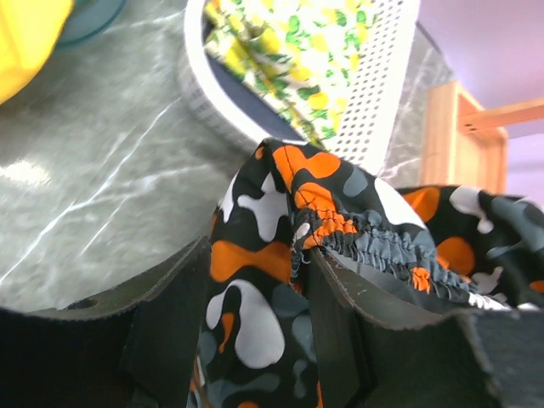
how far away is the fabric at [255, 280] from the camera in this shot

17.0cm.

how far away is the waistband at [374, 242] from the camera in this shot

14.1cm.

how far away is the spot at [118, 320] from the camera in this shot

6.1cm.

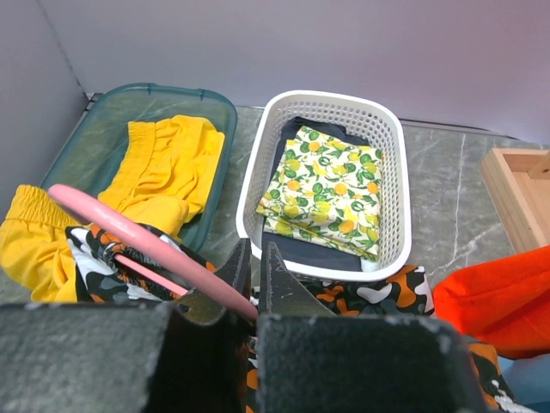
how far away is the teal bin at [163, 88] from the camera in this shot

61.7cm.

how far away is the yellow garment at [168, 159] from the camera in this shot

59.0cm.

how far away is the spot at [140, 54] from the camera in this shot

65.2cm.

